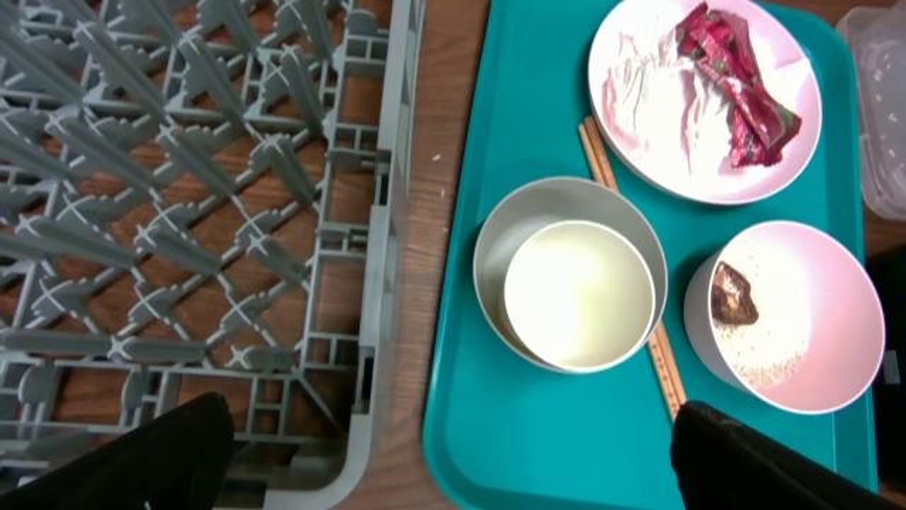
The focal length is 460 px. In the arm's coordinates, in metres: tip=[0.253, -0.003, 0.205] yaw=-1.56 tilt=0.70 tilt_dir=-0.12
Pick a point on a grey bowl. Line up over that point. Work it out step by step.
Grey bowl: at (558, 199)
Going straight down, the gripper lands at: (417, 384)
Error right in the image: about 0.084 m
Error up in the image: about 0.117 m
Image right, in the arm's axes = (cos(yaw), sin(yaw)) = (cos(-1.56), sin(-1.56)) = (0.011, -1.000)
Image up, in the arm's axes = (-sin(yaw), cos(yaw)) = (1.000, 0.011)
Move = error right * image right + error up * image up = 0.084 * (0.011, -1.000) + 0.117 * (1.000, 0.011) = (0.118, -0.083) m
New position = tip + move = (0.253, -0.003) + (0.118, -0.083) = (0.371, -0.086) m
Length of the move = sqrt(0.118^2 + (-0.083)^2) = 0.144 m
Already lined up (within 0.02 m)? 0.144 >= 0.02, so no
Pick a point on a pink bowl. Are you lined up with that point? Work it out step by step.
Pink bowl: at (831, 380)
Going straight down, the gripper lands at: (417, 384)
Error right in the image: about 0.266 m
Error up in the image: about 0.005 m
Image right, in the arm's axes = (cos(yaw), sin(yaw)) = (cos(-1.56), sin(-1.56)) = (0.011, -1.000)
Image up, in the arm's axes = (-sin(yaw), cos(yaw)) = (1.000, 0.011)
Move = error right * image right + error up * image up = 0.266 * (0.011, -1.000) + 0.005 * (1.000, 0.011) = (0.008, -0.266) m
New position = tip + move = (0.253, -0.003) + (0.008, -0.266) = (0.261, -0.269) m
Length of the move = sqrt(0.008^2 + (-0.266)^2) = 0.266 m
Lined up (within 0.02 m)? 0.266 >= 0.02, so no
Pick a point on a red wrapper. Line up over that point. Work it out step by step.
Red wrapper: at (712, 30)
Going straight down, the gripper lands at: (417, 384)
Error right in the image: about 0.212 m
Error up in the image: about 0.260 m
Image right, in the arm's axes = (cos(yaw), sin(yaw)) = (cos(-1.56), sin(-1.56)) = (0.011, -1.000)
Image up, in the arm's axes = (-sin(yaw), cos(yaw)) = (1.000, 0.011)
Move = error right * image right + error up * image up = 0.212 * (0.011, -1.000) + 0.260 * (1.000, 0.011) = (0.262, -0.209) m
New position = tip + move = (0.253, -0.003) + (0.262, -0.209) = (0.515, -0.212) m
Length of the move = sqrt(0.262^2 + (-0.209)^2) = 0.335 m
Already lined up (within 0.02 m)? 0.335 >= 0.02, so no
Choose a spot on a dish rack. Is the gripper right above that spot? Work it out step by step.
Dish rack: at (143, 78)
Going straight down, the gripper lands at: (417, 384)
Error right in the image: about -0.170 m
Error up in the image: about 0.176 m
Image right, in the arm's axes = (cos(yaw), sin(yaw)) = (cos(-1.56), sin(-1.56)) = (0.011, -1.000)
Image up, in the arm's axes = (-sin(yaw), cos(yaw)) = (1.000, 0.011)
Move = error right * image right + error up * image up = -0.170 * (0.011, -1.000) + 0.176 * (1.000, 0.011) = (0.174, 0.172) m
New position = tip + move = (0.253, -0.003) + (0.174, 0.172) = (0.427, 0.169) m
Length of the move = sqrt(0.174^2 + 0.172^2) = 0.245 m
Lined up (within 0.02 m)? 0.245 >= 0.02, so no
